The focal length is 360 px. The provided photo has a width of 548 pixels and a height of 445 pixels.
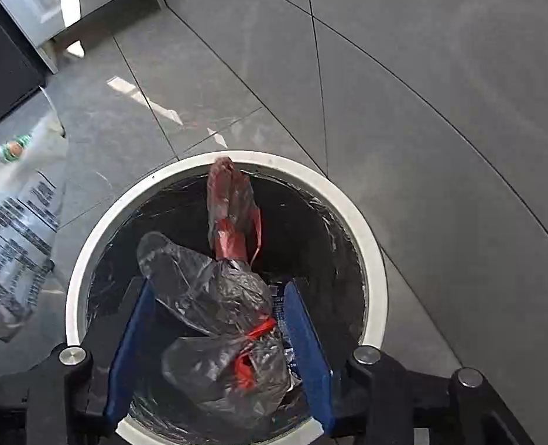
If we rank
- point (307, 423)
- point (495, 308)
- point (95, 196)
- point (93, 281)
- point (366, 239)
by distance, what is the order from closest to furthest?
point (307, 423) → point (366, 239) → point (93, 281) → point (495, 308) → point (95, 196)

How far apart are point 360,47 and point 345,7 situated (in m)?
0.039

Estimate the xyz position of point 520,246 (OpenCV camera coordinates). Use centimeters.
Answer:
(19.6, 2.3, 23.6)

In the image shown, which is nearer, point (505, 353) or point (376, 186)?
point (505, 353)

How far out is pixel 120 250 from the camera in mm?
310

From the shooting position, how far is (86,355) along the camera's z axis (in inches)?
2.83

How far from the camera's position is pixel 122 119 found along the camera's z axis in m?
0.743

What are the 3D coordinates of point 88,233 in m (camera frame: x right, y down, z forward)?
(-0.352, 0.025, 0.625)

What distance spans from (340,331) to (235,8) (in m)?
0.533

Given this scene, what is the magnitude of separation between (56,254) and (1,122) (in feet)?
1.909

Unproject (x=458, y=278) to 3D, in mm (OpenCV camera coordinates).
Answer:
(208, 64, 363)

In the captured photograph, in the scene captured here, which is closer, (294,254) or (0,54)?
(294,254)

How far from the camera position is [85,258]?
281 millimetres

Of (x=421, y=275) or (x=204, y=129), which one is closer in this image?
(x=421, y=275)

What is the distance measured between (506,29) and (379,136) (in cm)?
22.1

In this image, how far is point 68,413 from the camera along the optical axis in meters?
0.055

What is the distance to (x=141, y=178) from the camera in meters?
0.664

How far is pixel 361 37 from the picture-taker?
0.275 m

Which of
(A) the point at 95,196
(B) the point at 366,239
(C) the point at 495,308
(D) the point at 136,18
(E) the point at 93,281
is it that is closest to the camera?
(B) the point at 366,239

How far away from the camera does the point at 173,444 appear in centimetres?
20.9

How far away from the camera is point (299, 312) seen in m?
0.106

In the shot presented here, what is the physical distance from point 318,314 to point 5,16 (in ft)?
3.493

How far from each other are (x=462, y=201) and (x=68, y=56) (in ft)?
3.732
